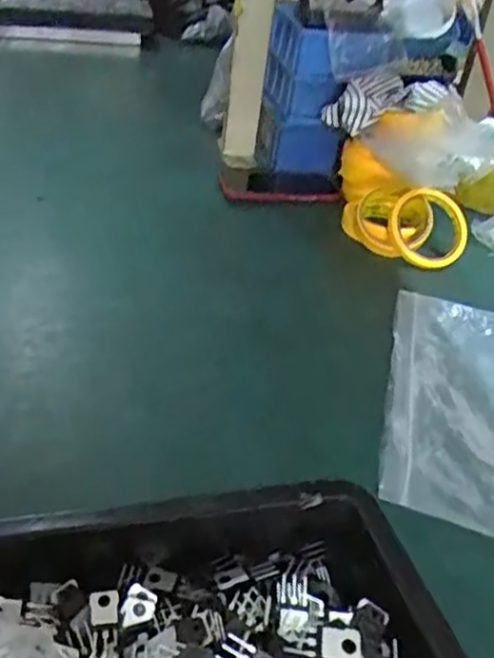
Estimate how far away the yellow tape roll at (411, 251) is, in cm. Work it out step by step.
Opposite edges: (428, 188), (428, 270)
Real size ~ 9.7 cm
Size in the image = 270 - 188 = 82 px
Focal length ~ 650 px
Distance = focal length * real size / size in the image = 650 * 9.7 / 82 = 76.9 cm
